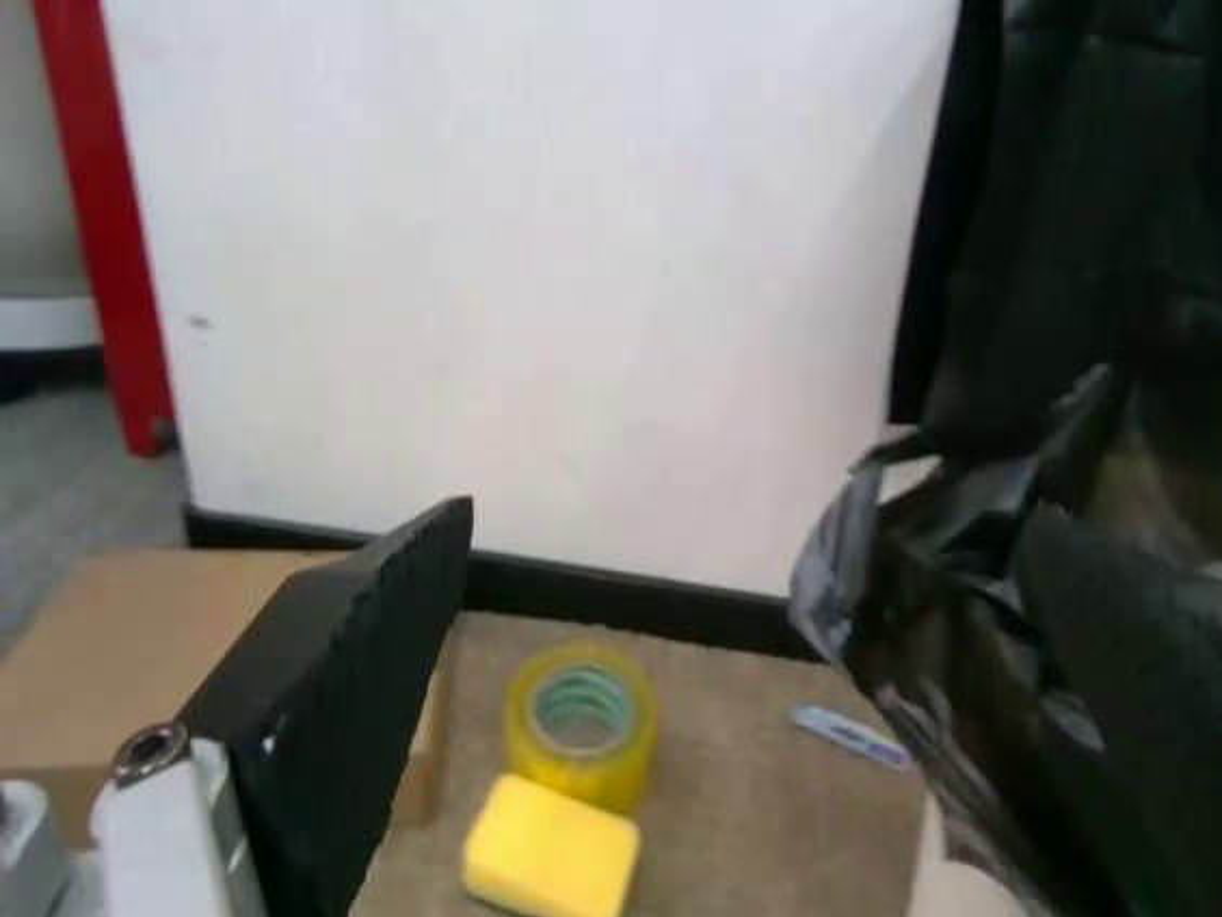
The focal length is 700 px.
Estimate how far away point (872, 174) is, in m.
0.547
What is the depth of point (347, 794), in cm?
8.5
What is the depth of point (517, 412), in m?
0.623
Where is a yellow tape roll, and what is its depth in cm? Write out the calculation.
Location: (578, 703)
Edges: (506, 691), (652, 746)
Apparent span = √((652 - 506)² + (746 - 691)²) = 156 px
Real span ≈ 12.4 cm
Distance = focal length · real span / apparent span = 700 · 12.4 / 156 = 55.6 cm
